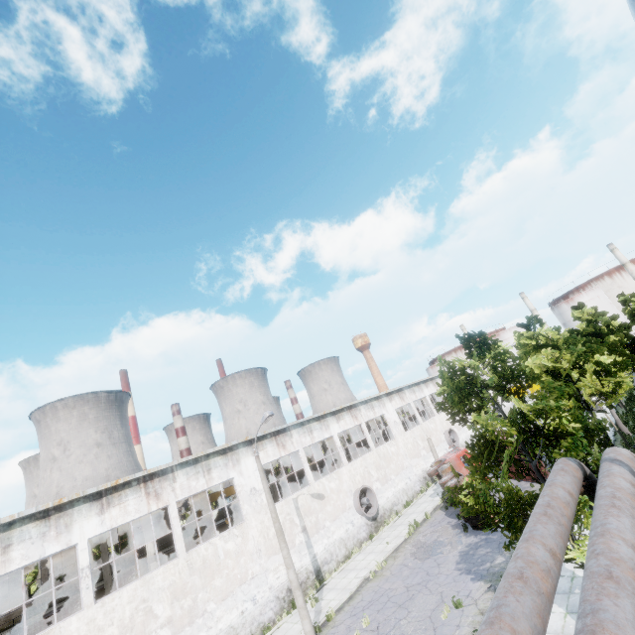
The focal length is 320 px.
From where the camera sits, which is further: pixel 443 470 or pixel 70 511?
pixel 443 470

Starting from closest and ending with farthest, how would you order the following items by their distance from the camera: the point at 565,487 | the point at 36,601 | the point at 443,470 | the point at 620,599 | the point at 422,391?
the point at 620,599
the point at 565,487
the point at 443,470
the point at 36,601
the point at 422,391

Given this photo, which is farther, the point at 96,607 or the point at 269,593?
the point at 269,593

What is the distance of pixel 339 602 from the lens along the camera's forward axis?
55.6 ft

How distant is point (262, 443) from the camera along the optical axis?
22969 mm

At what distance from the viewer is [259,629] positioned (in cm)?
1728

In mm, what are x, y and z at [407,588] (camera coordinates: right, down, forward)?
(4479, 13535, 15836)

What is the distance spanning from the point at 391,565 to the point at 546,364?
15.2 m

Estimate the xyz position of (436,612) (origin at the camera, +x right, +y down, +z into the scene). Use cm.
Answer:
(495, 1232, 1325)

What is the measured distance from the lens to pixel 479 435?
9.95 meters

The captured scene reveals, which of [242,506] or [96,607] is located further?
[242,506]

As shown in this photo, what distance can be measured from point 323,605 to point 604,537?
18.8 m

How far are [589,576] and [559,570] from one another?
1.15m

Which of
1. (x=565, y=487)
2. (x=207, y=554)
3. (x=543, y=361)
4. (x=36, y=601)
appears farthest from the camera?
(x=36, y=601)

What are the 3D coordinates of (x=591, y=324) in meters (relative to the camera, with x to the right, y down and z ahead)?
(35.02, 0.95, 40.53)

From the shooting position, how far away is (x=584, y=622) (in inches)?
127

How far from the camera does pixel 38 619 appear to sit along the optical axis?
22.7 metres

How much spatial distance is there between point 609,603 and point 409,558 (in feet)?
63.6

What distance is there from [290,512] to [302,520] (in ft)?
3.59

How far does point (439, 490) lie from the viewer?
29281 millimetres

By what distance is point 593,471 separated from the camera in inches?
346

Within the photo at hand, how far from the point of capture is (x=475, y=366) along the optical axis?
9.80 m

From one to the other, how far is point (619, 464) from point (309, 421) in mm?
22126
